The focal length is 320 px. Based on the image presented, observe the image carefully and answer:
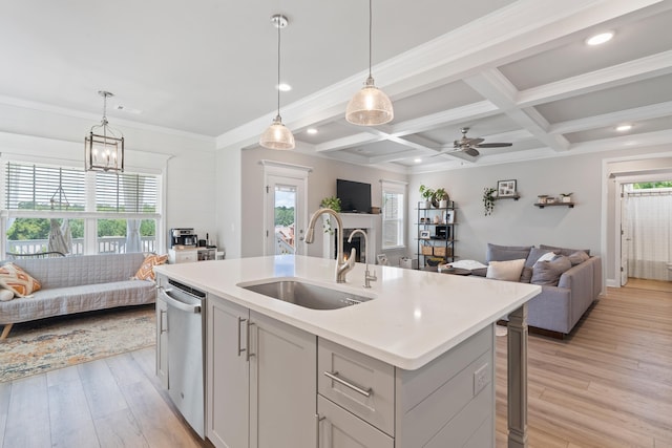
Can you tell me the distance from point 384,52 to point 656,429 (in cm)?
320

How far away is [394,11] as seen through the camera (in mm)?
2205

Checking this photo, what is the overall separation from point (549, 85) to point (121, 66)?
417 cm

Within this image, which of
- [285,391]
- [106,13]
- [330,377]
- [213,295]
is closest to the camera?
[330,377]

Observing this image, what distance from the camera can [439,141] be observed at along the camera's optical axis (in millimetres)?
5652

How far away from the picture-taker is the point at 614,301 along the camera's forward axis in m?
4.96

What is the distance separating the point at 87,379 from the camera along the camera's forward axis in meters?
2.54

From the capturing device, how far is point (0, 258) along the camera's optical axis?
3857mm

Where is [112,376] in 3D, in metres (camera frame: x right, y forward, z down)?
(-1.81, 2.59, 1.24)

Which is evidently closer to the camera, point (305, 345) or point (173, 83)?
point (305, 345)

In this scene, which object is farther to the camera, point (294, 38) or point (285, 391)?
point (294, 38)

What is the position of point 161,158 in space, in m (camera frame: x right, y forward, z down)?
(-2.69, 4.90, -1.00)

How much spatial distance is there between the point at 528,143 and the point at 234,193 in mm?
5174

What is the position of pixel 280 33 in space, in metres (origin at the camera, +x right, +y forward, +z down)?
(-0.43, 2.49, -1.49)

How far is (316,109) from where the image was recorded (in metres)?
3.67

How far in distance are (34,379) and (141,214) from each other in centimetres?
272

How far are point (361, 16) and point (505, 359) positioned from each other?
3033mm

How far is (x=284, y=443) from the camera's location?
4.08ft

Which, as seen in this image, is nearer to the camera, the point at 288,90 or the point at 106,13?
the point at 106,13

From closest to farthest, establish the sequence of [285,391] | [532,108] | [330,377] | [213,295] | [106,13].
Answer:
[330,377] → [285,391] → [213,295] → [106,13] → [532,108]

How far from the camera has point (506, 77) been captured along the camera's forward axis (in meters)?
3.03

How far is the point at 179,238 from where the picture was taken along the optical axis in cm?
491

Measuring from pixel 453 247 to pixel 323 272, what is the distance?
230 inches
